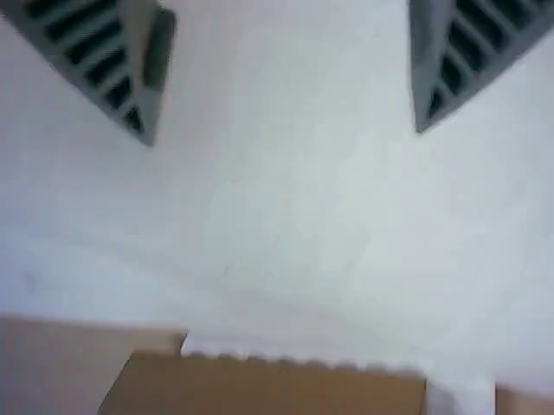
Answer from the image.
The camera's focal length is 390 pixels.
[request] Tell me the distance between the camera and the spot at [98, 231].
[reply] 27.3 cm
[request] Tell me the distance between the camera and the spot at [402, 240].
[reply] 28.4 cm
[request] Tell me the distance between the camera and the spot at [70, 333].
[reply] 23.3 cm
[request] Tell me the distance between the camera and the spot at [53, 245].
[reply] 26.0 cm
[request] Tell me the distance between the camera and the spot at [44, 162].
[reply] 27.5 cm
